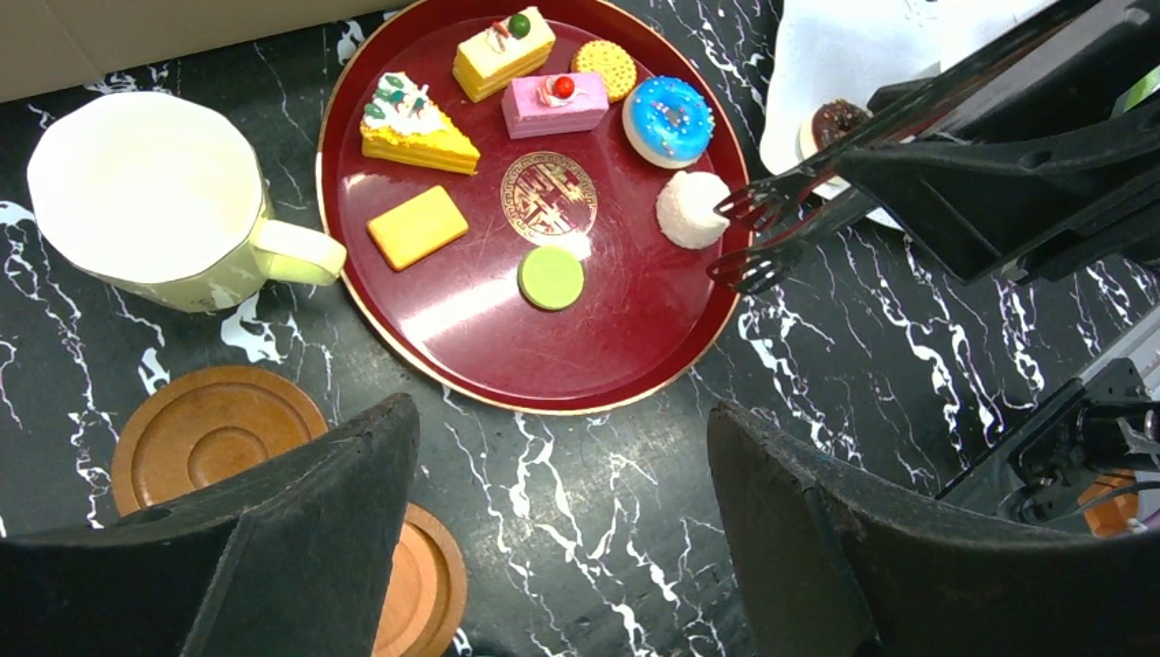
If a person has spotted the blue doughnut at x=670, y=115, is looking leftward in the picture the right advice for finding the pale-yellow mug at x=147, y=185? yes
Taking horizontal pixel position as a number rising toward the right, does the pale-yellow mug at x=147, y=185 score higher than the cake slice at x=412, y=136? no
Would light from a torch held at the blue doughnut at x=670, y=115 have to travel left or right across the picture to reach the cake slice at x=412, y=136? left
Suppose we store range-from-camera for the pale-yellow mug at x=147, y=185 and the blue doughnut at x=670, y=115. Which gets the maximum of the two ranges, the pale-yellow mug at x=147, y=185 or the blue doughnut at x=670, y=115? the blue doughnut
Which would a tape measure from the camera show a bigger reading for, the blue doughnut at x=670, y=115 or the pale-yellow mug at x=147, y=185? the blue doughnut
